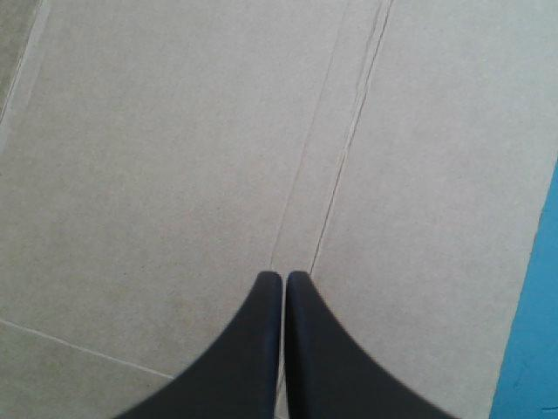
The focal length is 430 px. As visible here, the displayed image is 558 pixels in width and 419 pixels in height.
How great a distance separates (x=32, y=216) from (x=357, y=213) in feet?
0.572

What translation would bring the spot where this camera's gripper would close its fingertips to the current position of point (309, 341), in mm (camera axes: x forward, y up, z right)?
(-39, 3, 5)

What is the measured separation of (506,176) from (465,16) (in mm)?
85

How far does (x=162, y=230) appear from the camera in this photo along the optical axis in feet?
0.751

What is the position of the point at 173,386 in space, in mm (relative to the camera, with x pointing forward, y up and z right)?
(67, -31, -16)

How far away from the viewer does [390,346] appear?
0.699ft

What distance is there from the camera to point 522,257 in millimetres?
210

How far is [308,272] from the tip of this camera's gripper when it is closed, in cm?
9.9

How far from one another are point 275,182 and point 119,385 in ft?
0.434

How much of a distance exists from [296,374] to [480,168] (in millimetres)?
175

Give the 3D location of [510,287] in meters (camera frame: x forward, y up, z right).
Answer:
(0.210, -0.047, 0.112)

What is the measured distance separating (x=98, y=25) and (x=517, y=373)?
0.923ft

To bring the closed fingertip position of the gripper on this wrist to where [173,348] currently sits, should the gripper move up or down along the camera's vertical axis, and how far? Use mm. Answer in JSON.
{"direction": "down", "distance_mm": 50}

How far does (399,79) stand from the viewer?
0.224 m

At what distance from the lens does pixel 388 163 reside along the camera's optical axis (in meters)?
0.221

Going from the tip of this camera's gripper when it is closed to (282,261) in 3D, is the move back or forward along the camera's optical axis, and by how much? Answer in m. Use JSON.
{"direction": "forward", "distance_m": 0.099}

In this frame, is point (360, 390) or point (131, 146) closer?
point (360, 390)

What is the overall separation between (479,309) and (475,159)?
0.241ft

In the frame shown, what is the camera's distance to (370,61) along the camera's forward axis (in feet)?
0.743

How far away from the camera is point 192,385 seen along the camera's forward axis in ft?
0.222

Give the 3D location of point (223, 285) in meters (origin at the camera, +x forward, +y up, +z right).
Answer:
(0.224, -0.050, -0.028)

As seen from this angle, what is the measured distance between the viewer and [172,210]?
229mm

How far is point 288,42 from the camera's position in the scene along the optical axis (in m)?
0.232

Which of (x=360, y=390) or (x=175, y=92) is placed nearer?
(x=360, y=390)

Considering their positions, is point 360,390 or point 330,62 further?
point 330,62
